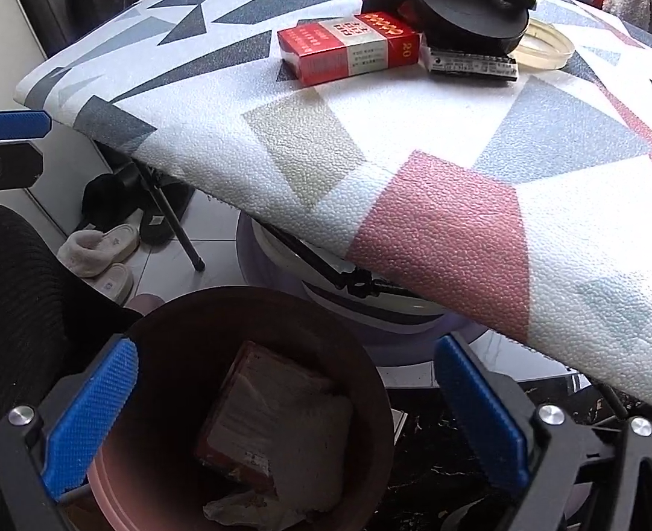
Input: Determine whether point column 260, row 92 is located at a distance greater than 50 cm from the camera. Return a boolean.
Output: False
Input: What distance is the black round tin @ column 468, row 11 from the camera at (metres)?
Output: 0.197
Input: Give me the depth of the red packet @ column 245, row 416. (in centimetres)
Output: 37.4
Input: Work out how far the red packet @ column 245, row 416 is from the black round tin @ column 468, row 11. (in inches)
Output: 16.6
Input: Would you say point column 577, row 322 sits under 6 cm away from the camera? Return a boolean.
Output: False
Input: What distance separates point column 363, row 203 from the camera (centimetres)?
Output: 16.5
